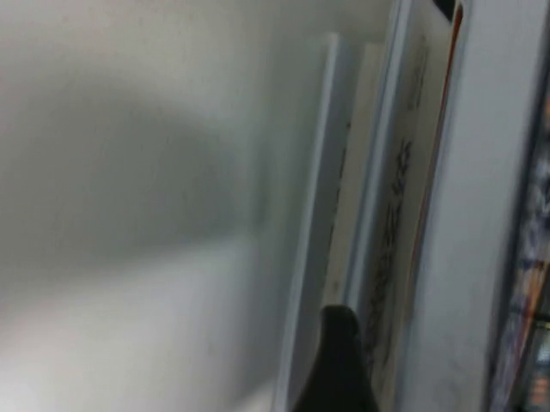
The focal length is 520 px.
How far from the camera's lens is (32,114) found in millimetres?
107

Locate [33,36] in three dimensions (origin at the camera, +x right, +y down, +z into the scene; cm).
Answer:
(-4.8, -3.6, 10.5)

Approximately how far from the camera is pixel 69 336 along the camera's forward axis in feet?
0.401

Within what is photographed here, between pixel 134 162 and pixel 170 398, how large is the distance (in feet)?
0.237

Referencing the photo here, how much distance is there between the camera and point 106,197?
126 mm

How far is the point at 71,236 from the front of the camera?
0.390 feet

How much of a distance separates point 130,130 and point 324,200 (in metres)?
0.094

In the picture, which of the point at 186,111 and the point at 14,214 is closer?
the point at 14,214

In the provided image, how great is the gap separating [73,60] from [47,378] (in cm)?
7.2

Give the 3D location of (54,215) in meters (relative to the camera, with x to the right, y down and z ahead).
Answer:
(-0.048, 0.000, 0.114)

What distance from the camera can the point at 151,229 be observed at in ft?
0.458

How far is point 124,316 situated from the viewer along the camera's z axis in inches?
5.34

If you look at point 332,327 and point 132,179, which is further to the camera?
point 132,179

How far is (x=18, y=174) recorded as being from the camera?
0.106 m

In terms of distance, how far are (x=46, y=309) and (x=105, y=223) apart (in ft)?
0.077

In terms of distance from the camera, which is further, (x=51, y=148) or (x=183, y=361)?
(x=183, y=361)

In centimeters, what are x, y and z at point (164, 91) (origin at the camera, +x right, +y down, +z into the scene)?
(-2.8, -3.2, 13.7)

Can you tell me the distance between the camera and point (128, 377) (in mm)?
140

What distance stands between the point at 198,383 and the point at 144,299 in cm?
4.0

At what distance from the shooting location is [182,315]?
15.5 centimetres

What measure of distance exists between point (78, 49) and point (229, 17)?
0.055 meters
